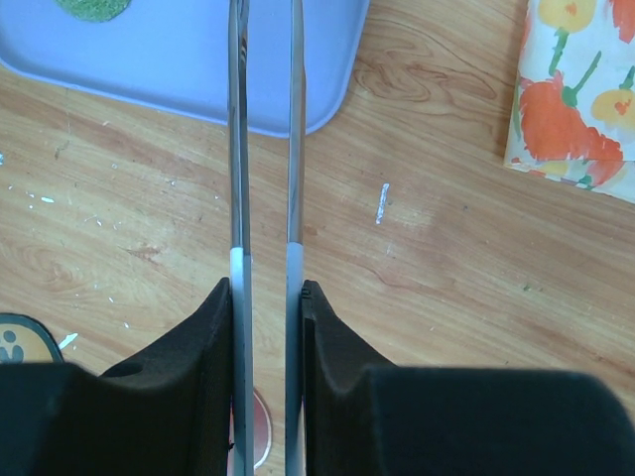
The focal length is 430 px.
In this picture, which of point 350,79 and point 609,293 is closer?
point 350,79

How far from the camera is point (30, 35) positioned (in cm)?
24.5

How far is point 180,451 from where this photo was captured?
6.4 centimetres

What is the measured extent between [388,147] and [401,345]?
0.431 feet

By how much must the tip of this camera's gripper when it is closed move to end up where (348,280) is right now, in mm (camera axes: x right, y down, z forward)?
(36, 9, 132)

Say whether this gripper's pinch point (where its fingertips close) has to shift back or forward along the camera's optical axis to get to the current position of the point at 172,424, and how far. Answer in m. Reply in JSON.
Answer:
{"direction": "back", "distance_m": 0.088}

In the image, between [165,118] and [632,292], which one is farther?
[632,292]

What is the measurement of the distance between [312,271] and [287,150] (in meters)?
0.079

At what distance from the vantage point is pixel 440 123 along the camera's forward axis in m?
0.256

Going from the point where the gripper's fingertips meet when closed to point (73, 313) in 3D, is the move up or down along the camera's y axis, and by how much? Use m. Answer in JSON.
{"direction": "down", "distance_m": 0.035}

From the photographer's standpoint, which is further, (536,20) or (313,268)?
(313,268)

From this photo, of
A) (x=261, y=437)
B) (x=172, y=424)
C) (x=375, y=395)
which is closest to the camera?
(x=375, y=395)

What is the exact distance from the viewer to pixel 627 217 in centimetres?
26.7

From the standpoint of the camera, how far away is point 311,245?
27.6 centimetres

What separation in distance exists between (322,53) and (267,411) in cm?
24.2

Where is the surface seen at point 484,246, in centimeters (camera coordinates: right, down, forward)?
(10.4, 0.5, 27.3)

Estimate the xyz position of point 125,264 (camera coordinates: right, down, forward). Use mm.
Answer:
(-130, 18, 281)

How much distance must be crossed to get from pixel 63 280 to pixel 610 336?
368mm

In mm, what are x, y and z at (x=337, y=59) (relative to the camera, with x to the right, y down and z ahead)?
(11, -102, 245)

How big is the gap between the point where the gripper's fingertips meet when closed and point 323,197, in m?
0.129

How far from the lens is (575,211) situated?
0.876ft

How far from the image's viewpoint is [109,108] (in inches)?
10.11

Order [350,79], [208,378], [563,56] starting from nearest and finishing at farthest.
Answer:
[208,378] → [563,56] → [350,79]

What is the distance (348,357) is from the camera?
0.083 m

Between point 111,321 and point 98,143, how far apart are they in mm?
123

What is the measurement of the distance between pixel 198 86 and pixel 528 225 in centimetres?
21.8

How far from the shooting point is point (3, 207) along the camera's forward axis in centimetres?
27.3
